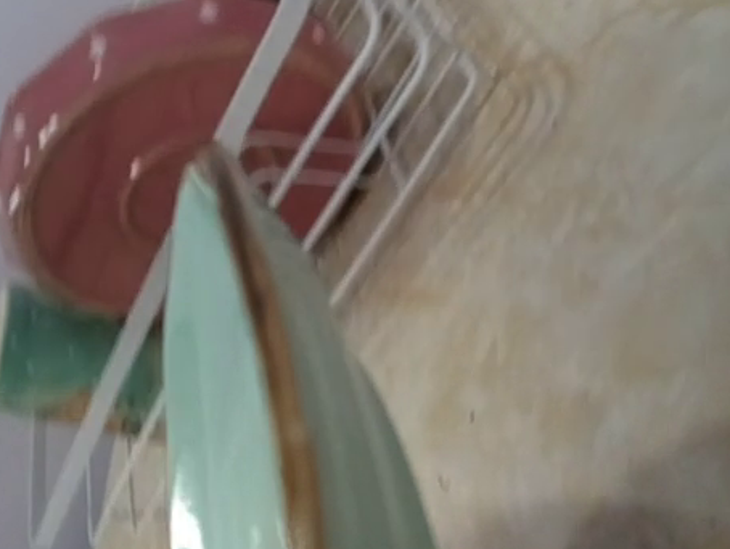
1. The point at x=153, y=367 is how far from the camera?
46.0 centimeters
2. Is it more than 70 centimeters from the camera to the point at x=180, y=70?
nope
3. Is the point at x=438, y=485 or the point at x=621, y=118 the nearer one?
the point at x=621, y=118
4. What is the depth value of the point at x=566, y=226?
30.1 centimeters
